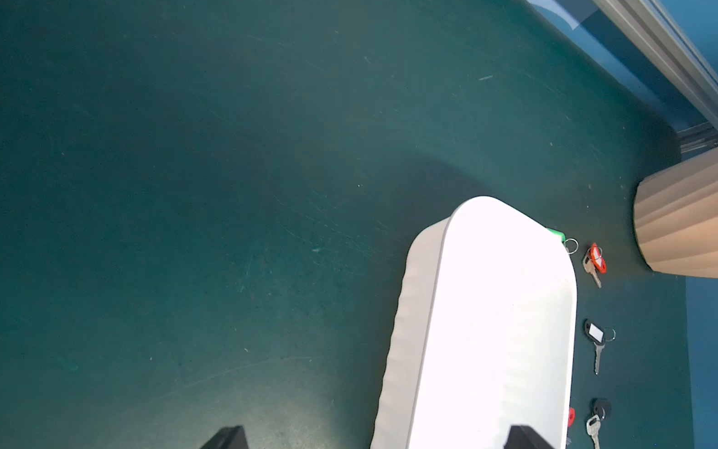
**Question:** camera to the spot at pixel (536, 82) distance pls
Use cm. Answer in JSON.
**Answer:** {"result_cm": 37.8}

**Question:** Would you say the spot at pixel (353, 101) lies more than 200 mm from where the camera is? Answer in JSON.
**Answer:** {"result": true}

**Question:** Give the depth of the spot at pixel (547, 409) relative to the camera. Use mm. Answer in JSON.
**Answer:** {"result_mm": 263}

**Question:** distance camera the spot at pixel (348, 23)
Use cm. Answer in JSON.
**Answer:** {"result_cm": 27.1}

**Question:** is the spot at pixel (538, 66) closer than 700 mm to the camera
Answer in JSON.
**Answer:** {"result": true}

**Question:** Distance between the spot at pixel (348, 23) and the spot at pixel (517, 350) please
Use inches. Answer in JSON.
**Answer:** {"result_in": 12.9}

